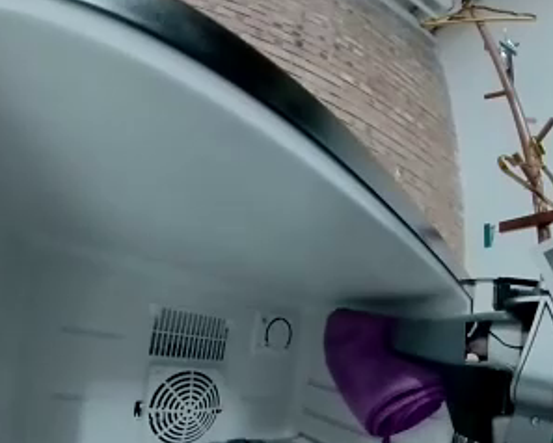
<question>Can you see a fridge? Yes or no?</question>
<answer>yes</answer>
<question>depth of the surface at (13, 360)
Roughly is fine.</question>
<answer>15 centimeters or so.</answer>
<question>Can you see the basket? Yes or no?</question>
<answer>no</answer>
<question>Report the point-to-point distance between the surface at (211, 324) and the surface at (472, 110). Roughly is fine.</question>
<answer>My estimate is 193 centimeters.</answer>
